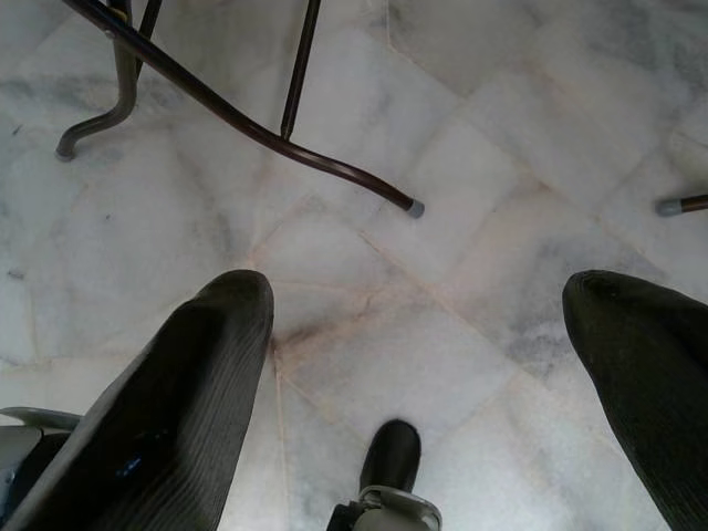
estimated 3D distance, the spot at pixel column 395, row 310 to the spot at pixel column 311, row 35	17.0 in
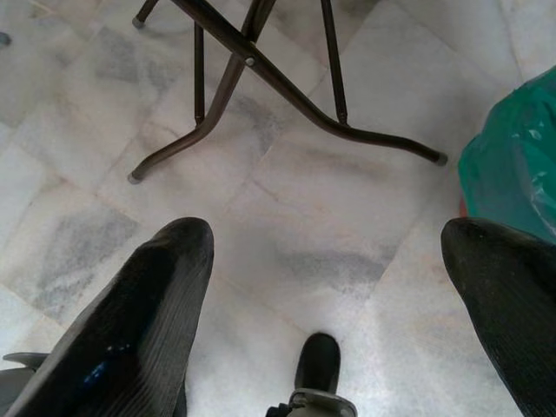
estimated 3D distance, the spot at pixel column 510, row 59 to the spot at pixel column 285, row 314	27.7 in
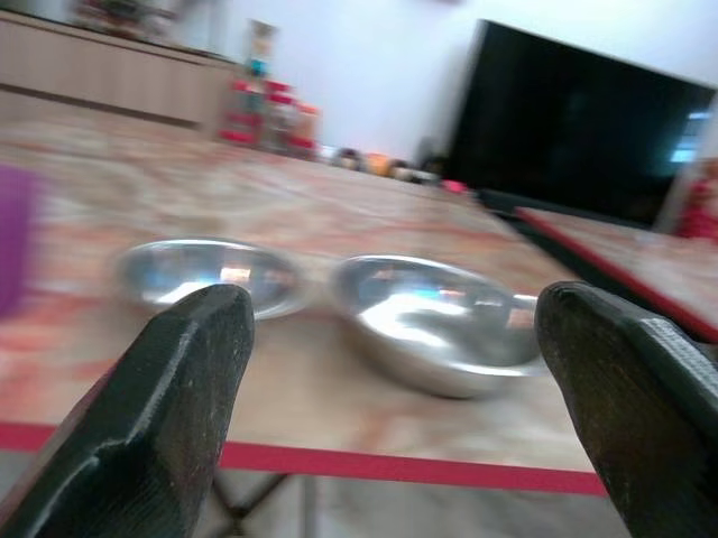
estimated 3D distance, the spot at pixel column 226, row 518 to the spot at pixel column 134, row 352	27.0 in
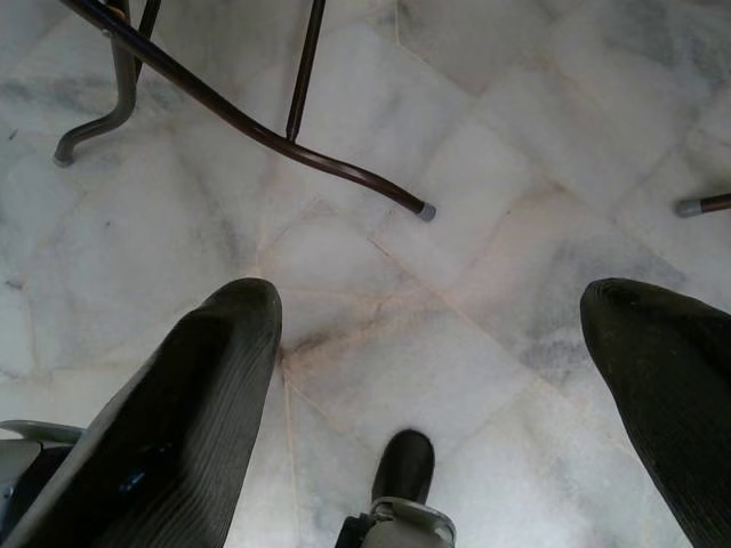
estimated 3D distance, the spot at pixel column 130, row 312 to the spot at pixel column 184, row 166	10.1 in
